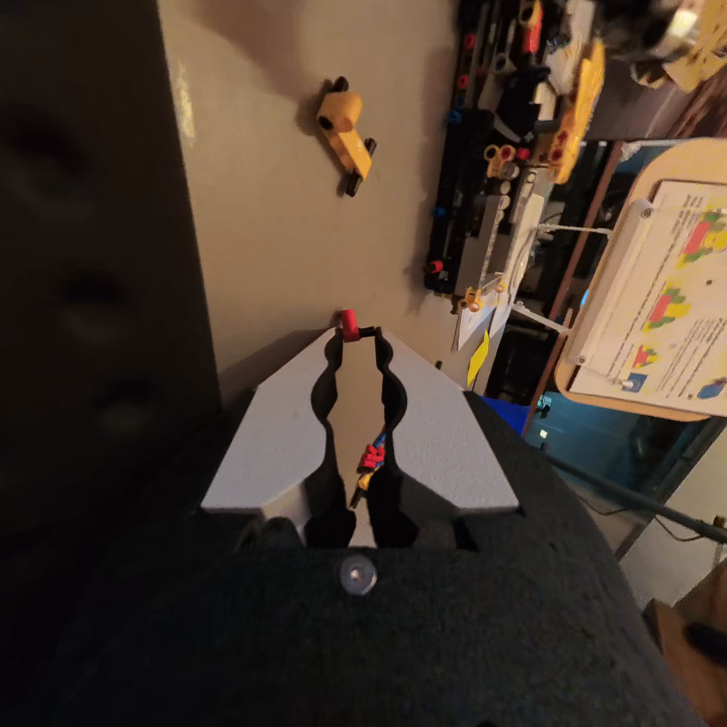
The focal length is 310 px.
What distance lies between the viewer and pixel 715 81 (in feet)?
1.064

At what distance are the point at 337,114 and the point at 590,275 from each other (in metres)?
1.829

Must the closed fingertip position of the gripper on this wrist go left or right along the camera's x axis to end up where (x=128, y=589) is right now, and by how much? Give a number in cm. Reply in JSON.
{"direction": "left", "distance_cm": 3.9}

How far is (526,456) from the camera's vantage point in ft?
0.243

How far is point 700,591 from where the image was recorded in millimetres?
3454

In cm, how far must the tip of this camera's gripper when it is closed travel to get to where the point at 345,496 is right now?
14.6

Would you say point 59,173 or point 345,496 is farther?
point 345,496

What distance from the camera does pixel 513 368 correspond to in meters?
2.141

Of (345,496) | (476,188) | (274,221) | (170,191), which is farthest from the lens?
(345,496)

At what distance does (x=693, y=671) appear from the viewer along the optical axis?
10.391 ft

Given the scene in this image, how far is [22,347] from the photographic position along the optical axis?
0.049 metres

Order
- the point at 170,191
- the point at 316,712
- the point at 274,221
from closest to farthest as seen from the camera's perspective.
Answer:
the point at 316,712
the point at 170,191
the point at 274,221

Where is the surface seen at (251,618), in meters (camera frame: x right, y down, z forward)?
(-0.016, 0.037, 0.045)

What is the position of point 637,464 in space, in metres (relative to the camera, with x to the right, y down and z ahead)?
(3.419, 1.260, 3.807)

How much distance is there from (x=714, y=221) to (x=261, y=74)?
1.722 ft

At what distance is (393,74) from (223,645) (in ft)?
0.612

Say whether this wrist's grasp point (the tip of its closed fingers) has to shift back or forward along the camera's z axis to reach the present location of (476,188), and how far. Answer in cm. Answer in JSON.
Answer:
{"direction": "forward", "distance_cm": 3.3}

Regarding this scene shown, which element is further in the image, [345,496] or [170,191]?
[345,496]

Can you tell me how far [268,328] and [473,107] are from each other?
0.596 ft

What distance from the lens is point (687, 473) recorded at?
335.0 cm

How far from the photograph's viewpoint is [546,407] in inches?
129.04

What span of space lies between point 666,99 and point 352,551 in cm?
56.3

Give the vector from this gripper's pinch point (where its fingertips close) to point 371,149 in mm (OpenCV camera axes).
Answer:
(4, -72, -28)

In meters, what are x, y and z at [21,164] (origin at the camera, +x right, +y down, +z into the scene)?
(-0.049, -0.028, 0.043)

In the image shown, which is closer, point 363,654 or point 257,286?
point 363,654

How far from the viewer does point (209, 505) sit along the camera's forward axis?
0.209 feet

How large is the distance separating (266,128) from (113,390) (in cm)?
8.5
